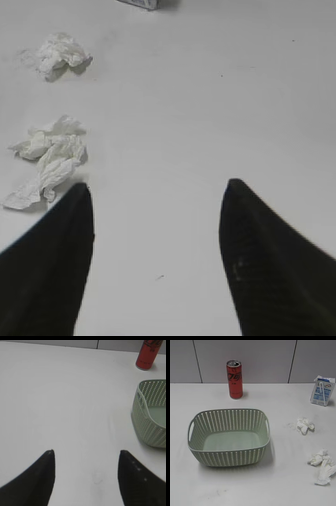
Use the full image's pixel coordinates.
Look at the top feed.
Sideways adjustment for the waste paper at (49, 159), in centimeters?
The sideways correction needed to align the end effector with the waste paper at (49, 159) is 10.0 cm to the left.
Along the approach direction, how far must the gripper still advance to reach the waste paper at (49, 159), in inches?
Projected onto the approach axis, the distance from the fingertips to the waste paper at (49, 159) comes to 8.9 in.
